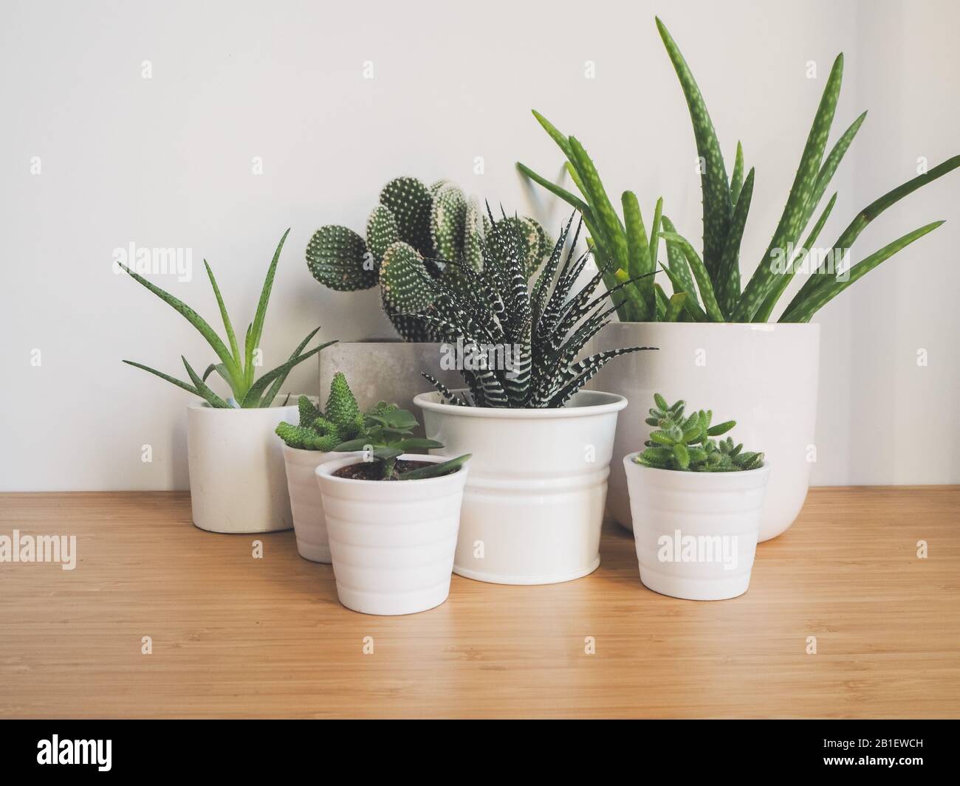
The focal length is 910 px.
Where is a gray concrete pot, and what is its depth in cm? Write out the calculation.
Location: (385, 371)
Opposite edges: (320, 367), (458, 373)
Size in the image = √((458 - 320)² + (373 - 367)²) = 138 px
Actual size ≈ 8.6 cm
Depth = focal length · actual size / size in the image = 910 · 8.6 / 138 = 56.7 cm
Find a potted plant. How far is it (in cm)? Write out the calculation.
Location: (526, 414)
Opposite edges: (509, 223), (532, 584)
Size in the image = √((532 - 509)² + (584 - 223)²) = 362 px
Actual size ≈ 18.7 cm
Depth = focal length · actual size / size in the image = 910 · 18.7 / 362 = 47.0 cm
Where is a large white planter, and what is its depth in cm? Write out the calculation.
Location: (726, 387)
Opposite edges: (588, 347), (814, 428)
Size in the image = √((814 - 588)² + (428 - 347)²) = 240 px
Actual size ≈ 13.5 cm
Depth = focal length · actual size / size in the image = 910 · 13.5 / 240 = 51.2 cm
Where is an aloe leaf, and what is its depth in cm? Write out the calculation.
Location: (709, 159)
Opposite edges: (659, 20), (714, 274)
Size in the image = √((714 - 659)² + (274 - 20)²) = 260 px
Actual size ≈ 15.2 cm
Depth = focal length · actual size / size in the image = 910 · 15.2 / 260 = 53.2 cm
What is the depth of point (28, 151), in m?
0.62
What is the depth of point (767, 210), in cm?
64.0
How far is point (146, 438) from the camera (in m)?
0.63
